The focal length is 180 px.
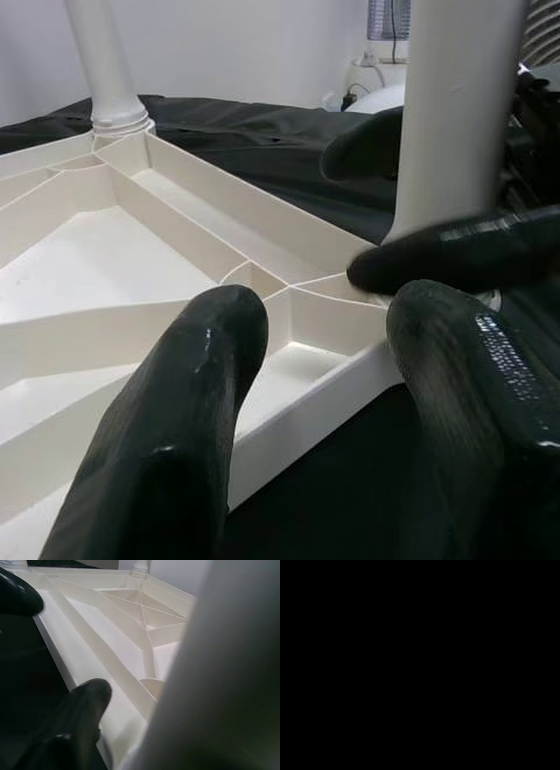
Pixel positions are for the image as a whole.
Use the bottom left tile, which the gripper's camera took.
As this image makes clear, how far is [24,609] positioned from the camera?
96mm

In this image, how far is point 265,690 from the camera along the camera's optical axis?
0.07m

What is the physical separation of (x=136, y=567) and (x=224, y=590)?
50.4 centimetres

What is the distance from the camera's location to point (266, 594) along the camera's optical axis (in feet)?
0.20

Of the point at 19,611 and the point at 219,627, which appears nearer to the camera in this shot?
the point at 219,627

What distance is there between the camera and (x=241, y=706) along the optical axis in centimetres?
7.2

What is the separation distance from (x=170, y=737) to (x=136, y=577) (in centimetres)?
46.0

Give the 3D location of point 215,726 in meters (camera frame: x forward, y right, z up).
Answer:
(0.077, 0.033, -0.028)

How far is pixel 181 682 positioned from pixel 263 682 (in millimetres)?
46

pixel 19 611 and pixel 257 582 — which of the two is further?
pixel 19 611

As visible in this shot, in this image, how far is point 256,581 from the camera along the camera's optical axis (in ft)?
0.21

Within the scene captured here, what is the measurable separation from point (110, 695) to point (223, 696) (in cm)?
5.4

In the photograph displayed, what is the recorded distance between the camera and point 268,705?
0.219 ft

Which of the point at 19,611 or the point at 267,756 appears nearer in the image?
the point at 267,756

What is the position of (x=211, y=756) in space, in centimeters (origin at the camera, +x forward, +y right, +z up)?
(7.7, 3.1, -4.1)

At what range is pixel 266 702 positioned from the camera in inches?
2.63

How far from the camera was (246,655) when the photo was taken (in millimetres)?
67
